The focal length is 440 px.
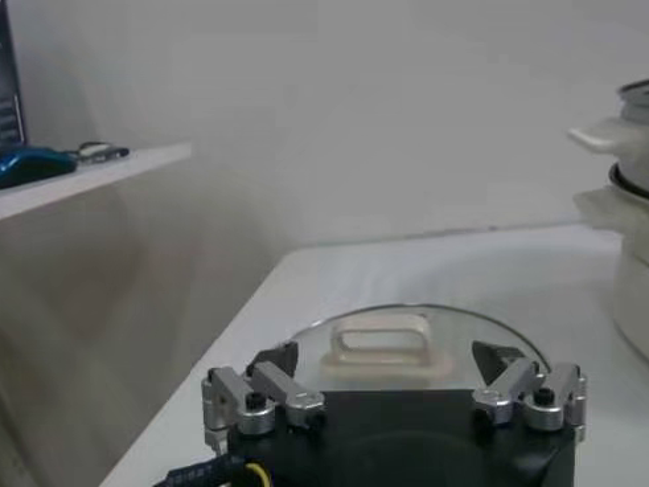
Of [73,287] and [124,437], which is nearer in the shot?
[73,287]

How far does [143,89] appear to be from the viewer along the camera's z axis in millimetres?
751

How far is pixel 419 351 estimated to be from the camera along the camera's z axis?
35.8 cm

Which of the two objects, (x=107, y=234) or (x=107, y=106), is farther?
(x=107, y=234)

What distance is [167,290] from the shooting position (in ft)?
2.88

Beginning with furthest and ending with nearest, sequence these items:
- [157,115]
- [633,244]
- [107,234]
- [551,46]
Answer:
1. [107,234]
2. [157,115]
3. [551,46]
4. [633,244]

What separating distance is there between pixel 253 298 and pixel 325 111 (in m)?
0.31

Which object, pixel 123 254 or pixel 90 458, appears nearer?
pixel 123 254

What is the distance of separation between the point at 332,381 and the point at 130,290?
638 mm

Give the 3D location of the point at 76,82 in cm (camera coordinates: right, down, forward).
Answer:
(-42.0, -27.3, 77.6)

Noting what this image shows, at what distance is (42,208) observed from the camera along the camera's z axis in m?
0.88

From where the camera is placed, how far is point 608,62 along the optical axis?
1.876 ft

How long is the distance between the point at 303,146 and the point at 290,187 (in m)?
0.07

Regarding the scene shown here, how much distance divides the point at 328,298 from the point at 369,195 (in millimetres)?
222

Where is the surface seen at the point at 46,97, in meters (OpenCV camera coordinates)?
(-0.481, -0.254, 0.799)

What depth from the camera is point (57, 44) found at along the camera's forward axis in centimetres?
76.1

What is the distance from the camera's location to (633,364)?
1.129ft

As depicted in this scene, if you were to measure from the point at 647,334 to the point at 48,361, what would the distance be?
1.13 m

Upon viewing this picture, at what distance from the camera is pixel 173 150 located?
2.091ft

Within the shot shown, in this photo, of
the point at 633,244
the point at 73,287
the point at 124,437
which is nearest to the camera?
the point at 633,244

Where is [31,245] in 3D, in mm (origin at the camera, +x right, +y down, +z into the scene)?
(-584, 4, 917)

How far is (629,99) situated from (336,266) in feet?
1.44

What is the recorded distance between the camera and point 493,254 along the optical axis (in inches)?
23.71
